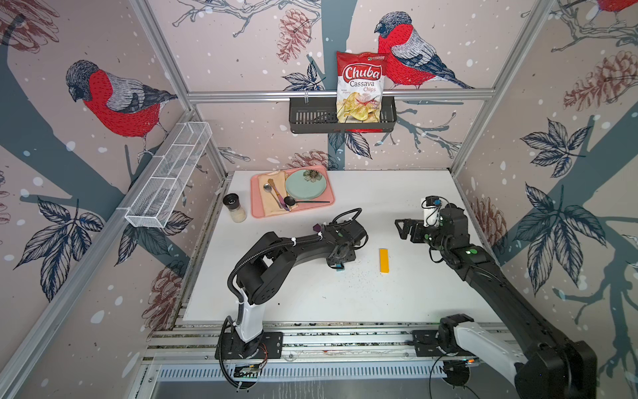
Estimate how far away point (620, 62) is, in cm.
55.7
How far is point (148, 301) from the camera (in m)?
0.762
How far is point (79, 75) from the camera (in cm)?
56.7
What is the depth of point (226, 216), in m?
1.057
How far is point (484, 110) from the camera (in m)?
0.988
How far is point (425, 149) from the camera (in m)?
1.187
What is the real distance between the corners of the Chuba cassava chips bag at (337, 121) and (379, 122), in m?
0.154
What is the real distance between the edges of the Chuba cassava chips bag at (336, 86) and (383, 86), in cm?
16.8
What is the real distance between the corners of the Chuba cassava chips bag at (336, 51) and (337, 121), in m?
0.235
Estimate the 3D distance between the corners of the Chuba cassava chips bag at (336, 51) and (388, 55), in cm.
18.1
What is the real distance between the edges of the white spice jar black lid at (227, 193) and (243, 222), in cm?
14.2
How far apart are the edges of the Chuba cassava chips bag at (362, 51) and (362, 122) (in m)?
0.240
